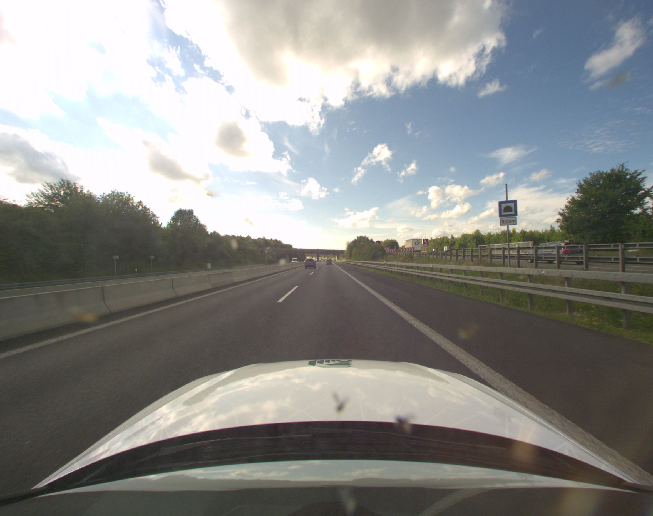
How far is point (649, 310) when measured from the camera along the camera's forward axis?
5037 millimetres

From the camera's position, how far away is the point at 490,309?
7820mm

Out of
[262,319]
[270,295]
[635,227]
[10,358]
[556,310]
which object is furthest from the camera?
[635,227]

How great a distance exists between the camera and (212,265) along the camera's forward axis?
60.1 meters

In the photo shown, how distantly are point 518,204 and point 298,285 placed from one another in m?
12.4

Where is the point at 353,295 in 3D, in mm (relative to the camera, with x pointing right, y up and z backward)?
(1122, -1543, -11135)

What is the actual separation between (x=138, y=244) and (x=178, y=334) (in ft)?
140

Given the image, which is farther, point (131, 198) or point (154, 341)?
point (131, 198)

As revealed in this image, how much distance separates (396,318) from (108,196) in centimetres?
3828

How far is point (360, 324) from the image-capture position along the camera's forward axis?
6183 millimetres

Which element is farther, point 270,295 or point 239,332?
point 270,295

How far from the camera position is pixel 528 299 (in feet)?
34.2

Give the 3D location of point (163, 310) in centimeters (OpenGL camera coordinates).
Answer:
(-512, -162, -848)

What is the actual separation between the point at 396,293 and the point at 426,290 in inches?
72.5

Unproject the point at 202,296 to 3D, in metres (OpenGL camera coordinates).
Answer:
(-5.28, -1.63, -11.49)

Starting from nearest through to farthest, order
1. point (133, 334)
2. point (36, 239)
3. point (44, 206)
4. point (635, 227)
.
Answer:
point (133, 334) → point (635, 227) → point (36, 239) → point (44, 206)

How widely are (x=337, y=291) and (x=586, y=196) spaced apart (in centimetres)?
2998

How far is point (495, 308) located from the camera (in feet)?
25.8

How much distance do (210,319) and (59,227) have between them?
32.6 meters

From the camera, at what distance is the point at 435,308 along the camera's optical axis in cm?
818

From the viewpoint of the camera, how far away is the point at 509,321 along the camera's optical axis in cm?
634

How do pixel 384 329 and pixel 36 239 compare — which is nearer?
pixel 384 329

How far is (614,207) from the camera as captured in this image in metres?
25.2
